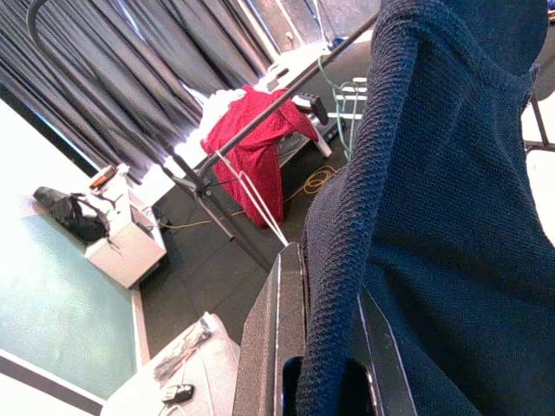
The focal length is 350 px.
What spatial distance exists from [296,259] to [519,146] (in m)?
0.070

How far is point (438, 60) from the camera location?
0.070 m

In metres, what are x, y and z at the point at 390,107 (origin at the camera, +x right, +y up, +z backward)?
(0.019, 0.017, -0.061)

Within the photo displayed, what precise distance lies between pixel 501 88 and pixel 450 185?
0.026 metres

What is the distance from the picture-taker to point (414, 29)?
0.065 m

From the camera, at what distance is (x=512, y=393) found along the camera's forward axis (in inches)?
3.99

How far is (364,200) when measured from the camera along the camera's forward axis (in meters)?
0.060

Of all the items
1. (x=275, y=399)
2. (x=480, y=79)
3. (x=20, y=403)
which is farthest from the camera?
(x=20, y=403)

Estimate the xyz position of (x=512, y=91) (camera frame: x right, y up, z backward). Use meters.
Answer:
(0.058, 0.029, -0.087)

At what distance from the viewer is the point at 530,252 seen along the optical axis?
9.4 centimetres

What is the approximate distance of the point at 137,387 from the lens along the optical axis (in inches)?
46.41

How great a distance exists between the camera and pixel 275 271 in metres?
0.082

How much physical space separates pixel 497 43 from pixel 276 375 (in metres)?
0.095

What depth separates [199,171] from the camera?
0.849 meters

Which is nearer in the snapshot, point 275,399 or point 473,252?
point 275,399

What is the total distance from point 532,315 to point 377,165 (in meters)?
0.082

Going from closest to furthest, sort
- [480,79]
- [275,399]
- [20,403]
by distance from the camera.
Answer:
[275,399] < [480,79] < [20,403]

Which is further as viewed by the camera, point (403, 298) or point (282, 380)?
point (403, 298)

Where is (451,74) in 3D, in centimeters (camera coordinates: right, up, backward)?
(3.5, 2.7, -7.2)

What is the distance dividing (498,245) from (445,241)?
1.5 cm

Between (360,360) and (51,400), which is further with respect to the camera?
(51,400)

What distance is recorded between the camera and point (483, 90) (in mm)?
79

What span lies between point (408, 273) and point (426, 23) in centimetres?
5.8
